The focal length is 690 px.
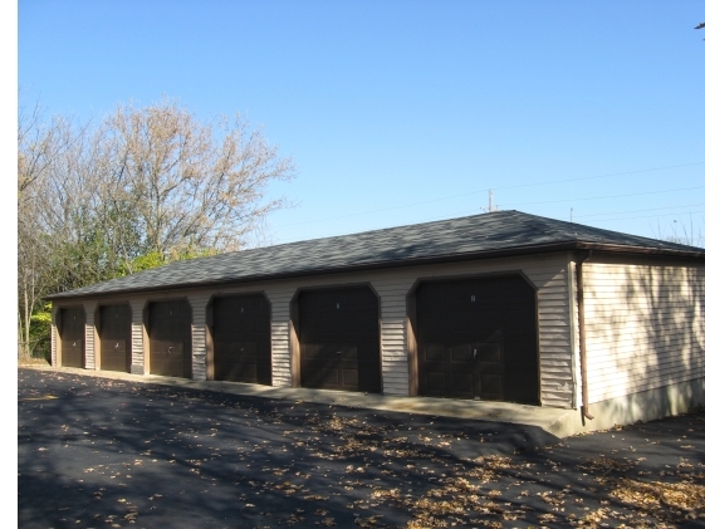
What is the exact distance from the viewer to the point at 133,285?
2459 centimetres

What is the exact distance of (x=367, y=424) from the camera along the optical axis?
1236 cm

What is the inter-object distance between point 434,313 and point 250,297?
6644 millimetres

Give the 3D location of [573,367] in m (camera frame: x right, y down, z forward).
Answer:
(3.82, 1.78, 11.88)

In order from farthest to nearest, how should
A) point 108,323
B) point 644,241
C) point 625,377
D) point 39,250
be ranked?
point 39,250
point 108,323
point 644,241
point 625,377

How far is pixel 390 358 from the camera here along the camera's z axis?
1519 centimetres

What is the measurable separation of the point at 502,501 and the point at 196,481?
11.9 feet

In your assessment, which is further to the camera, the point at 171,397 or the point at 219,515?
the point at 171,397

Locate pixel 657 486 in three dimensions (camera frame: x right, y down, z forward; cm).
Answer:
(350, 255, 785)

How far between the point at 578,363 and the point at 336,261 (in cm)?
674

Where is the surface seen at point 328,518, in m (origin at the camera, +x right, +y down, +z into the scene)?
(-0.23, 2.48, 6.80)

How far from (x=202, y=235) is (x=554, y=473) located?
36.6 metres

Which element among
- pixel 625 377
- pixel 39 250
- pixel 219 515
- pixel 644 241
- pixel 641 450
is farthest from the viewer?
pixel 39 250

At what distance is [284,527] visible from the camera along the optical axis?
655cm

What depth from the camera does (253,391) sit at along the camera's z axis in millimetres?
17883

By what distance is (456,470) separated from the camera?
8.84m

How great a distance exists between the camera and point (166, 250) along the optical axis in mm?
41482

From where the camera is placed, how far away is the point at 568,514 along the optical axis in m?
6.78

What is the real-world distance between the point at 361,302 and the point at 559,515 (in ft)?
31.6

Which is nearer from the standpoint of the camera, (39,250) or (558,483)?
(558,483)

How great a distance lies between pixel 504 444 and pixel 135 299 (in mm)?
16981

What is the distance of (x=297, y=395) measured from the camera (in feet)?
54.6

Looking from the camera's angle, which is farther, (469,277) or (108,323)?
(108,323)
